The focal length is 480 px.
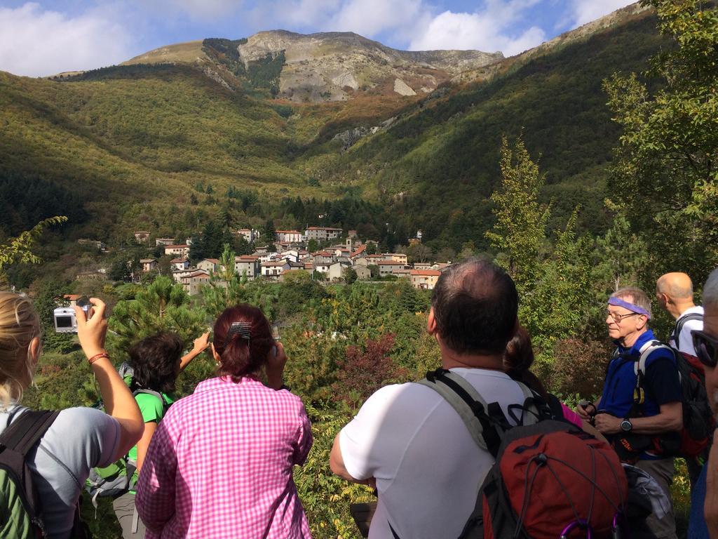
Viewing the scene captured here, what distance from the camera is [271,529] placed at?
5.27 ft

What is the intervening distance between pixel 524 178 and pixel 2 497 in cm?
991

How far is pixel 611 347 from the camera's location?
13.4m

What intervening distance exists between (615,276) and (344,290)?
3063 cm

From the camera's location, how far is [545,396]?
1610 mm

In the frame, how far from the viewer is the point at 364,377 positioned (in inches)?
508

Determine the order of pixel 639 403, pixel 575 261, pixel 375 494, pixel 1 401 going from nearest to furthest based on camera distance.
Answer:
pixel 1 401 < pixel 639 403 < pixel 375 494 < pixel 575 261

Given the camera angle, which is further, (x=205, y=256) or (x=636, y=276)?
(x=205, y=256)

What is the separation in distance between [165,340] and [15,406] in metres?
1.27

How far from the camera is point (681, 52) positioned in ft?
19.0

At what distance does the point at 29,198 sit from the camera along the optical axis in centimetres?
7425

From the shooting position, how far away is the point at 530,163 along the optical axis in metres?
9.89

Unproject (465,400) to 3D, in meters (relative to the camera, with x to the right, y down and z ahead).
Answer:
(0.27, 0.33, 1.21)

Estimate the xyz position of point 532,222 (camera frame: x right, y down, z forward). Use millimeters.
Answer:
(3445, -926, 9539)

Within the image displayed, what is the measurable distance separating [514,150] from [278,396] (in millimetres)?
10774

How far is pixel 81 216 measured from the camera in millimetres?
79562

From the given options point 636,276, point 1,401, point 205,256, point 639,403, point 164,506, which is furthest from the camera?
point 205,256

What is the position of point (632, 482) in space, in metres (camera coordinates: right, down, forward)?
(0.68, 0.53, 1.19)

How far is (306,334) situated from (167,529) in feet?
40.9

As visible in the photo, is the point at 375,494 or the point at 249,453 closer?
the point at 249,453

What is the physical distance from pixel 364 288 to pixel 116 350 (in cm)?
1077

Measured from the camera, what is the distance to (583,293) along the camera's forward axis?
10.5m

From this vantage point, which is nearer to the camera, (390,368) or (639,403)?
(639,403)
